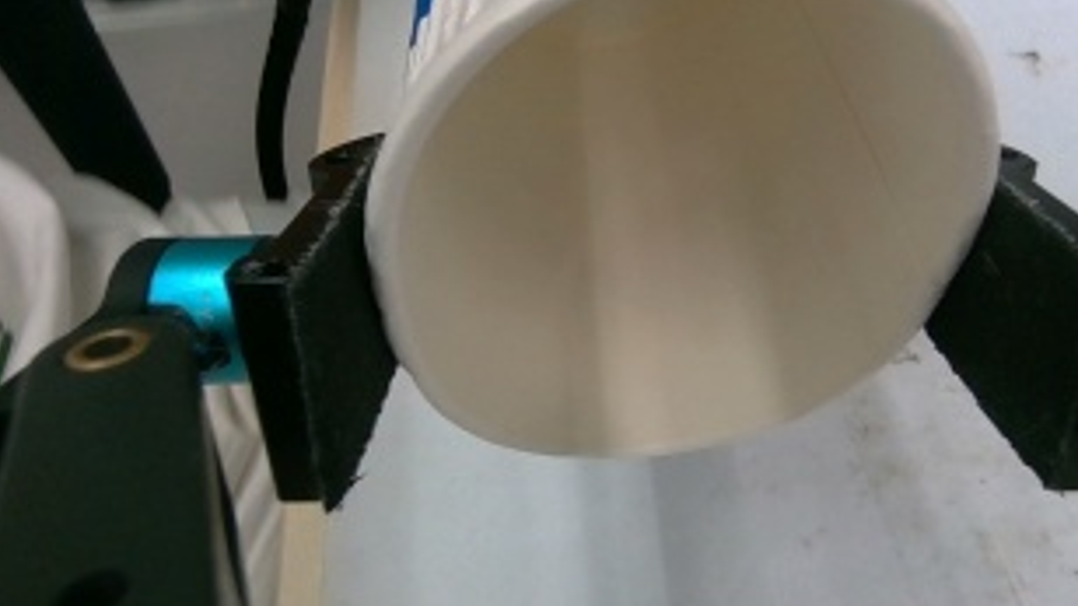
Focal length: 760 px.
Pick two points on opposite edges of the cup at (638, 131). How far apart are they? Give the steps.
Physical size ≈ 6.1 cm
Endpoints: (390, 131), (995, 131)
Size in pixels = 995 − 390 = 605 px
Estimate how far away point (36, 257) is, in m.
0.28
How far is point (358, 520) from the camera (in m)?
0.20
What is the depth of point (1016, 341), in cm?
8.2
